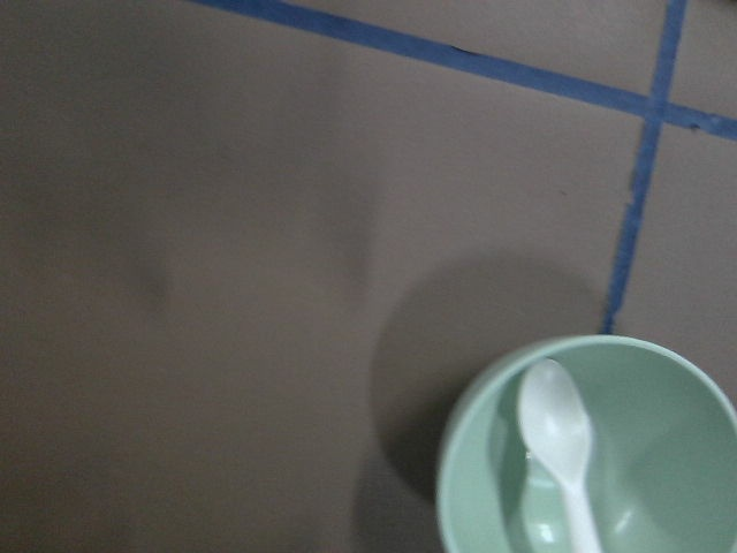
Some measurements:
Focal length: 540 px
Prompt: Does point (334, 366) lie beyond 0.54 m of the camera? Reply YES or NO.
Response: NO

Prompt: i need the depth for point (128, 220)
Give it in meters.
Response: About 0.237 m

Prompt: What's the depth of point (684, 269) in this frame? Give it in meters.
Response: About 0.265 m

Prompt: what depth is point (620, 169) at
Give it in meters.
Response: About 0.257 m

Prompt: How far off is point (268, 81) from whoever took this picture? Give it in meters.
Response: About 0.238 m

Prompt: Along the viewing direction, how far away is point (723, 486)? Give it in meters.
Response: About 0.224 m

